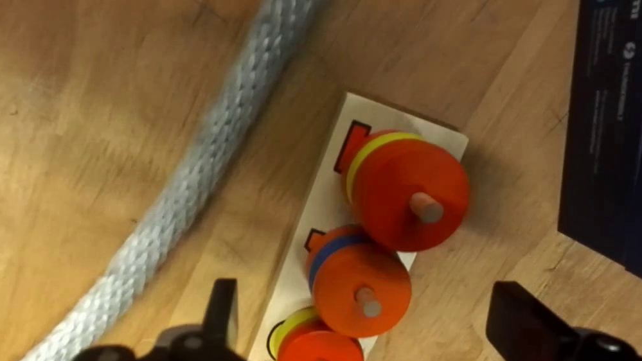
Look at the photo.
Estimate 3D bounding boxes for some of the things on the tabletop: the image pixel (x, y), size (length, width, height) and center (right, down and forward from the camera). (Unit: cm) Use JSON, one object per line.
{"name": "wooden stacking peg toy", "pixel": [407, 192], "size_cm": [3.6, 3.6, 6.2], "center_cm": [2.7, 0.1, 17.8]}

